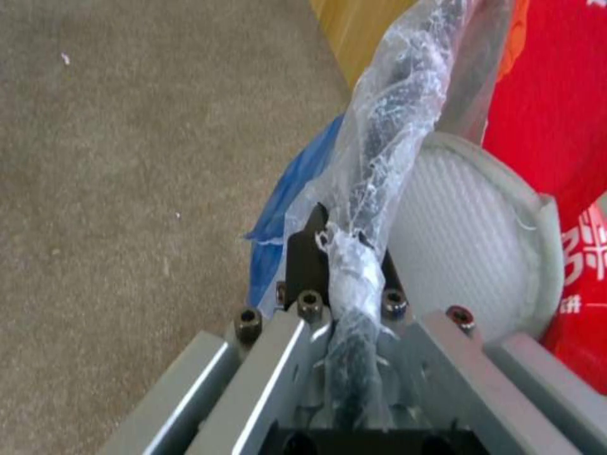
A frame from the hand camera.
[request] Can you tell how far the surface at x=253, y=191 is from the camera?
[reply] approximately 46.1 centimetres
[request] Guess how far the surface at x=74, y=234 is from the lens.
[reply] approximately 35.6 centimetres
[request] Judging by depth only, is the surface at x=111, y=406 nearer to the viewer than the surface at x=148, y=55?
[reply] yes
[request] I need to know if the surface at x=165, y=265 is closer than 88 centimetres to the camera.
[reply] yes
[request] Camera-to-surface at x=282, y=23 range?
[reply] approximately 62.9 centimetres
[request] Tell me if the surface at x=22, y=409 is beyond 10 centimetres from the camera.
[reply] yes
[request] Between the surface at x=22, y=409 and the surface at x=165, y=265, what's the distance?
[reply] approximately 16.3 centimetres
